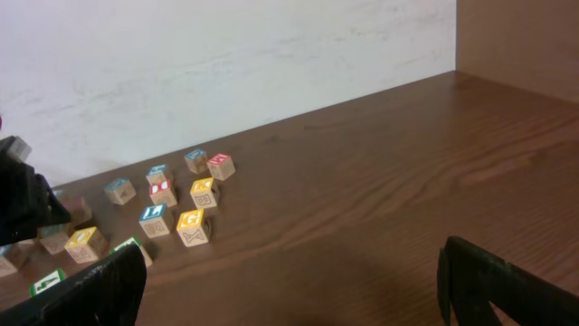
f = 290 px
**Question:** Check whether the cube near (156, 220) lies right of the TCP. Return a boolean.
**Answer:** False

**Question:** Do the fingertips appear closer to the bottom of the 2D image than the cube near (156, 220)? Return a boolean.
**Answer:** True.

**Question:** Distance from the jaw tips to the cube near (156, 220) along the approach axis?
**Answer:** 23.2 cm forward.

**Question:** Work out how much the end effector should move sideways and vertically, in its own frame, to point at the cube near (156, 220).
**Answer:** 16.7 cm left, 15.0 cm down.

